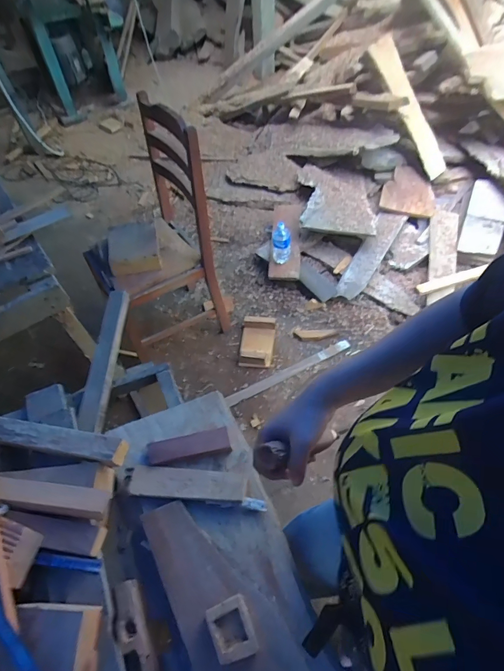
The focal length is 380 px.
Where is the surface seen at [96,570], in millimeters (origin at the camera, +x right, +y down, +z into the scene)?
(-276, 418, 634)

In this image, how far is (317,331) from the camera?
1.917 metres

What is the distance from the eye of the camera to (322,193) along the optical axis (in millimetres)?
2420

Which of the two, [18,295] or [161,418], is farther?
[18,295]

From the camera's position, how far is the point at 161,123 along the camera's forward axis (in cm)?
143.3

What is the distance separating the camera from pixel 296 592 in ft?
2.051

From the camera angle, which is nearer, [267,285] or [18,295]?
[18,295]

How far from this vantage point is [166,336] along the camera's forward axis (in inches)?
74.34

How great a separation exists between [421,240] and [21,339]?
225.6 cm

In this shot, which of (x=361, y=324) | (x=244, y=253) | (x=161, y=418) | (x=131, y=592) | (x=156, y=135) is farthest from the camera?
(x=244, y=253)

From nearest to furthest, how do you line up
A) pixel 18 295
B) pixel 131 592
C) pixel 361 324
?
pixel 131 592, pixel 18 295, pixel 361 324

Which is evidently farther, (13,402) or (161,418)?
(13,402)

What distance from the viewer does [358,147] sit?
2.519 meters

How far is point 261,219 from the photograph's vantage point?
104.78 inches

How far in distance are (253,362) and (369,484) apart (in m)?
1.562

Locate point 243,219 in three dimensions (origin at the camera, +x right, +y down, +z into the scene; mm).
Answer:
(-56, -783, 2702)

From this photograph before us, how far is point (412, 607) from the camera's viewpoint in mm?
178

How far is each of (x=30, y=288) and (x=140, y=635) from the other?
983mm

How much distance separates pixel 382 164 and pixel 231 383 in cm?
186.9

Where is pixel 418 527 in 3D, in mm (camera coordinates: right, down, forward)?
(88, 101, 188)

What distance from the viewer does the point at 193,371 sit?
5.770 ft

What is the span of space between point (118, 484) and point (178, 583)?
25.1cm

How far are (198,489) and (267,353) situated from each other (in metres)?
1.106
